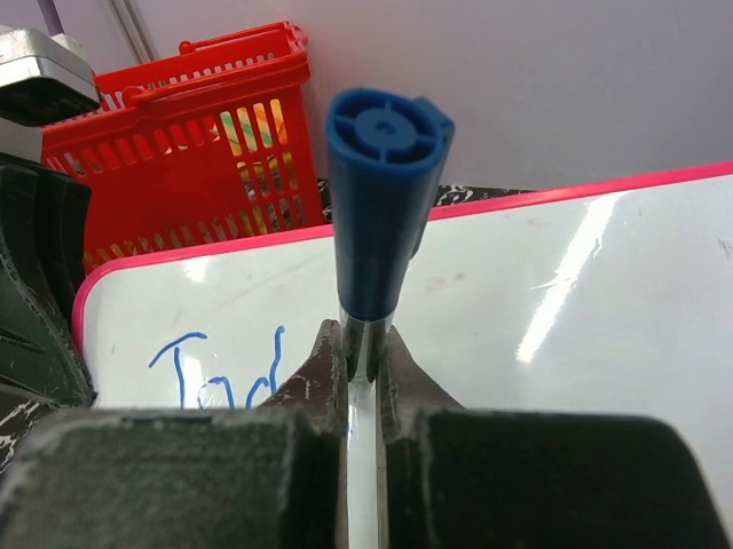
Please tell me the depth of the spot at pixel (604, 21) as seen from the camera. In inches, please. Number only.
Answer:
18.0
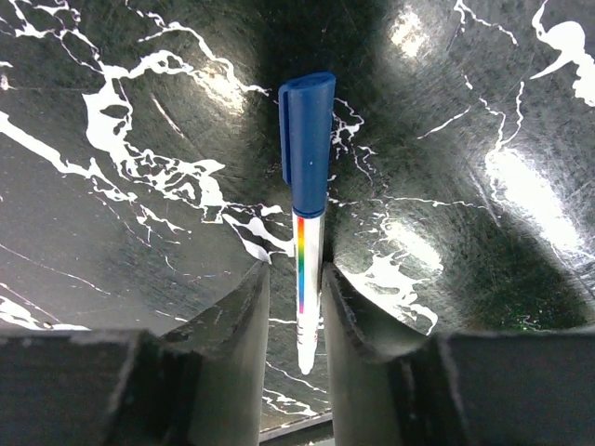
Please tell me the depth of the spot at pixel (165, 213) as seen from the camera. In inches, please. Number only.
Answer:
5.2
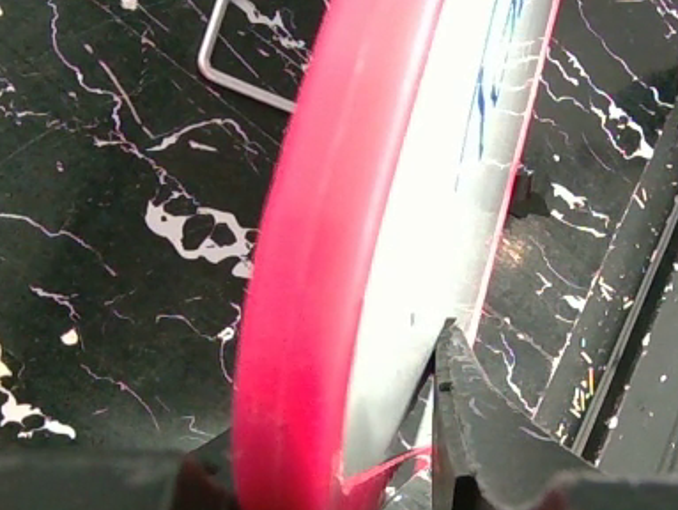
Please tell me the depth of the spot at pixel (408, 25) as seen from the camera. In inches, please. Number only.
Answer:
2.5
